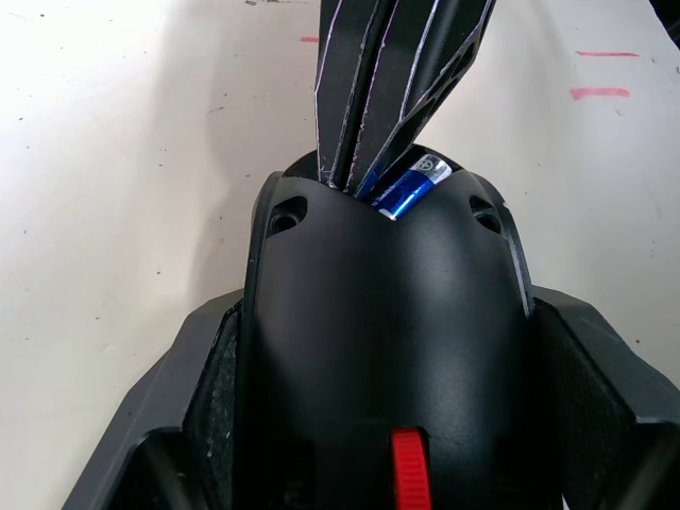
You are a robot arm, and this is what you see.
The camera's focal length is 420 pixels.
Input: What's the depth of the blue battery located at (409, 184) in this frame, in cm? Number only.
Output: 8.5
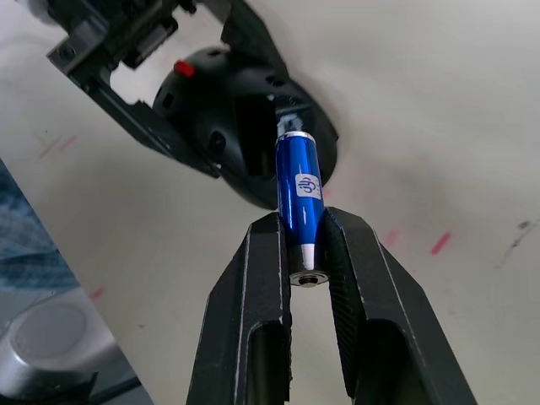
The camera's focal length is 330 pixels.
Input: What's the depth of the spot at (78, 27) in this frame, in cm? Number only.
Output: 13.6
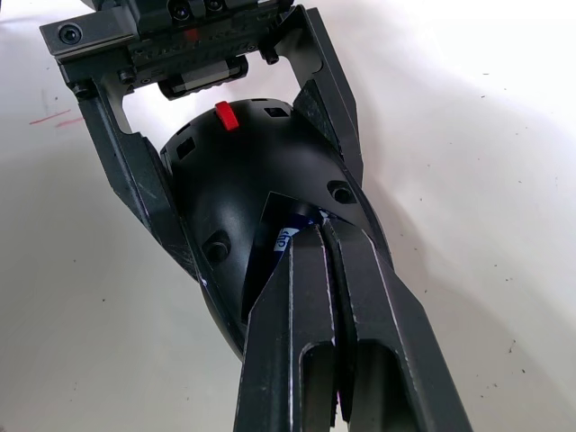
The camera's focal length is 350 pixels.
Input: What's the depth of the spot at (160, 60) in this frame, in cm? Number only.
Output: 11.6
